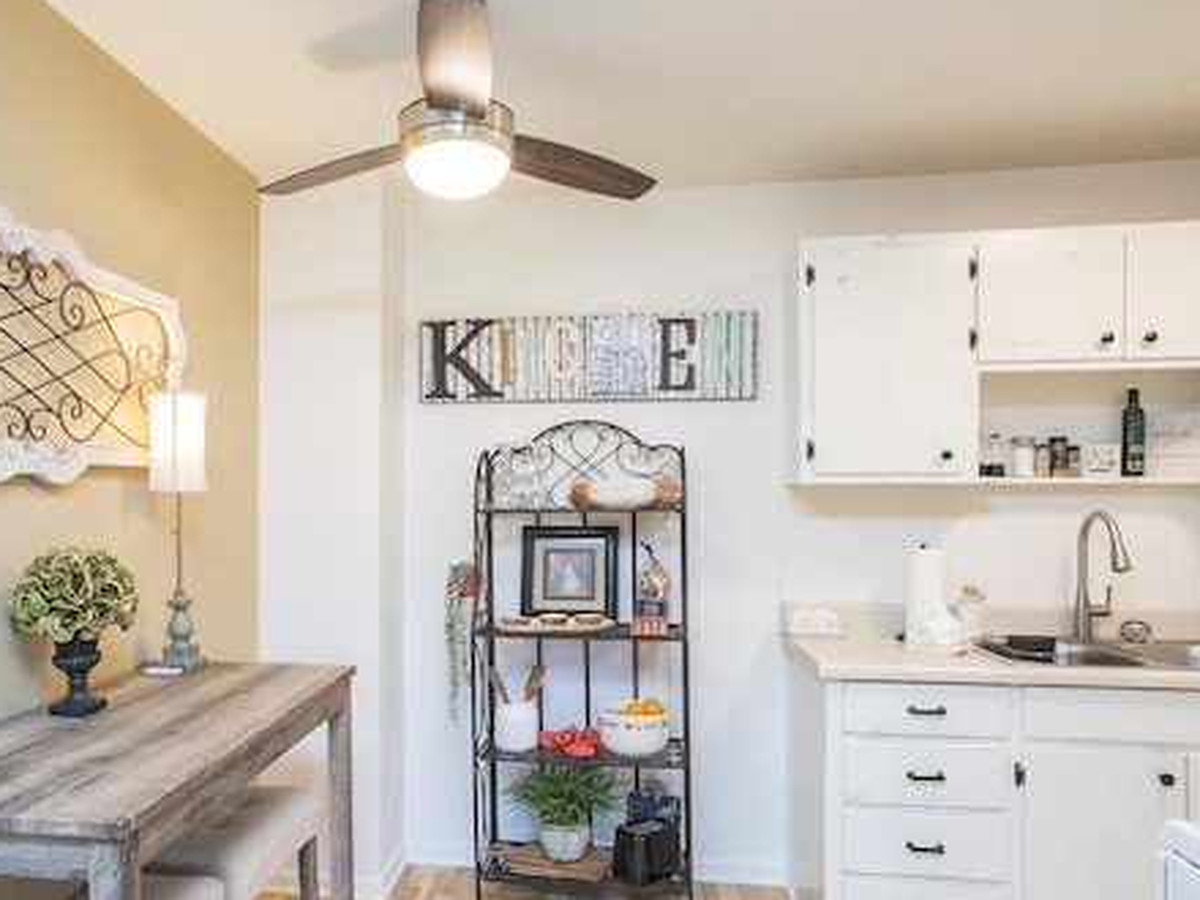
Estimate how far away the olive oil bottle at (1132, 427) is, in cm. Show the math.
Endpoints: (1132, 387), (1132, 477)
True size ~ 29.2 cm
Apparent size = 477 - 387 = 90 px
Focal length ~ 830 px
Distance = focal length * true size / apparent size = 830 * 29.2 / 90 = 269.3 cm
